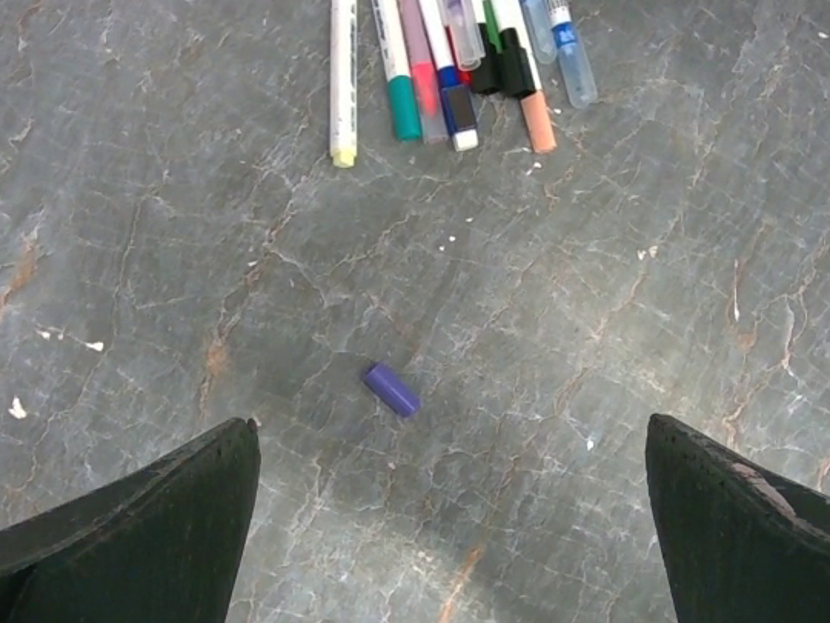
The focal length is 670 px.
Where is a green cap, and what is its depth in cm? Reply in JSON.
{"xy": [400, 86], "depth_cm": 33.5}
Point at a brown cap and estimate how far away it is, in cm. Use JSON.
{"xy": [535, 102], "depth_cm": 34.4}
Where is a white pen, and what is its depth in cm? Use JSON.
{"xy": [340, 45], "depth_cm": 32.9}
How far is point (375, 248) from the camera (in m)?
0.34
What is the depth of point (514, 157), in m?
0.35
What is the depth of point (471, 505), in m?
0.35
